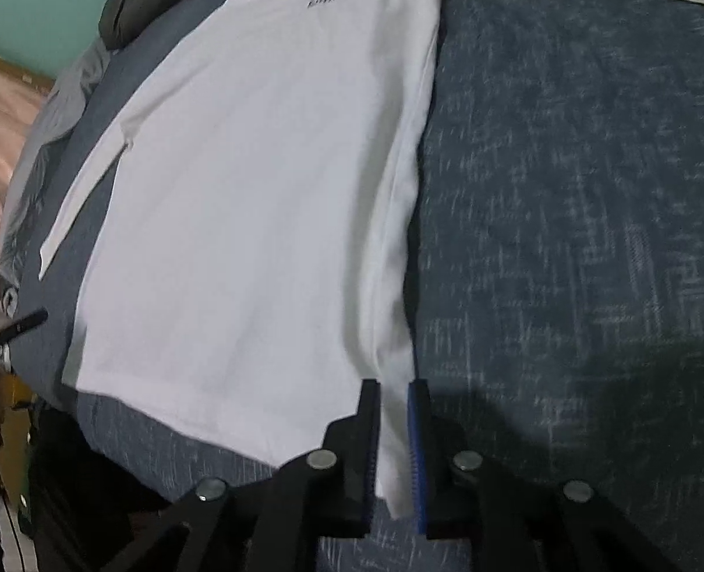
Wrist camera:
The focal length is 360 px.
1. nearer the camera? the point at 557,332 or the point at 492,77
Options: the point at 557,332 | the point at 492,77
the point at 557,332
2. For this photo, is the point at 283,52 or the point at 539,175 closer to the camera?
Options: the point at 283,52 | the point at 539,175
the point at 539,175
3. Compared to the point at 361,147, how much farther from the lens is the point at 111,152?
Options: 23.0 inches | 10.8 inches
10.8 inches
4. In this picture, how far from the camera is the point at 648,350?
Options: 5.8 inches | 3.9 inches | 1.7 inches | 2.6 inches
3.9 inches
